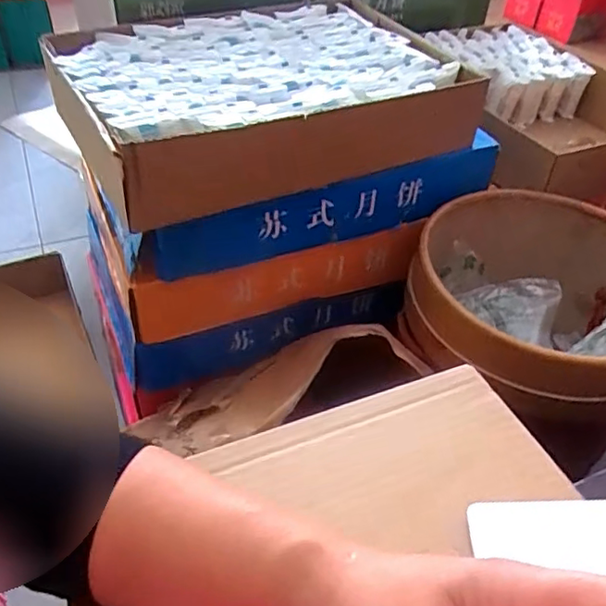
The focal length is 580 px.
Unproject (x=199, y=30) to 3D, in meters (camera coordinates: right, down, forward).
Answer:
(-0.143, -0.376, 0.792)

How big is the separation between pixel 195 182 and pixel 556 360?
39.5 cm

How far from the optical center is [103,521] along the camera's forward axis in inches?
10.74

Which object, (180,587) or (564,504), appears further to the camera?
(564,504)

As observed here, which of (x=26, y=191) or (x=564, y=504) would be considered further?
(x=26, y=191)

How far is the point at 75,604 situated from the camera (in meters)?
0.298

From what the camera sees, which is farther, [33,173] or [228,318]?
[33,173]

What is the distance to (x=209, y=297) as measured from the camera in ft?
2.249

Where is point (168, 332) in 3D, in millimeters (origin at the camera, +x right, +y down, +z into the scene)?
(-161, 35, 695)

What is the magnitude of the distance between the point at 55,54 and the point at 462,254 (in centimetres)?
56.0

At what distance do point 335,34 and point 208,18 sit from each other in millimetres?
174

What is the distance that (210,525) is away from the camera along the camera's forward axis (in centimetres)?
26.1

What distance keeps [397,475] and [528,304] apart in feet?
1.551

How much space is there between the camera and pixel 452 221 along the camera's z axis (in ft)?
2.568

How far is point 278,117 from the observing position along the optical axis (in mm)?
604

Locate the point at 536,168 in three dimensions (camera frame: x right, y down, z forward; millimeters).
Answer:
(322, -185, 791)

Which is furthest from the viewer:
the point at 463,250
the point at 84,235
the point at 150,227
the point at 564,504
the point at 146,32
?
the point at 84,235

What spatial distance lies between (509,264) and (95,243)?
616 millimetres

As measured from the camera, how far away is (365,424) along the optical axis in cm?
39.7

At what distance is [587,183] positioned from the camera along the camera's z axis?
860mm

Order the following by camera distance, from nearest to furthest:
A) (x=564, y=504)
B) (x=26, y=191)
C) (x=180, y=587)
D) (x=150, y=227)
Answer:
(x=180, y=587)
(x=564, y=504)
(x=150, y=227)
(x=26, y=191)

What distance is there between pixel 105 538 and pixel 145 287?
0.413m

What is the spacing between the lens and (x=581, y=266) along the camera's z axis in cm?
81.3
